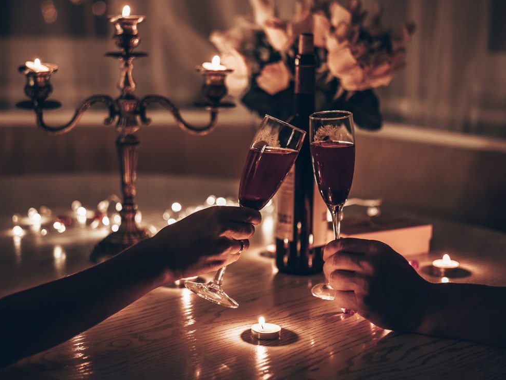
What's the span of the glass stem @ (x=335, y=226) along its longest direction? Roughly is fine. Approx. 97 mm.
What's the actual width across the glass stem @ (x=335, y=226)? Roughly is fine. Approx. 9 mm.
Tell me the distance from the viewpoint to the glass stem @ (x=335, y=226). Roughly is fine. Approx. 1089 mm.
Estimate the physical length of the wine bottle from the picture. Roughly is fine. Approx. 290 mm.
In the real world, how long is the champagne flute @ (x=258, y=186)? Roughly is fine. Approx. 212 mm.
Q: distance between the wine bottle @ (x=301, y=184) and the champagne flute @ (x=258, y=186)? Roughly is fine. Approx. 107 mm.
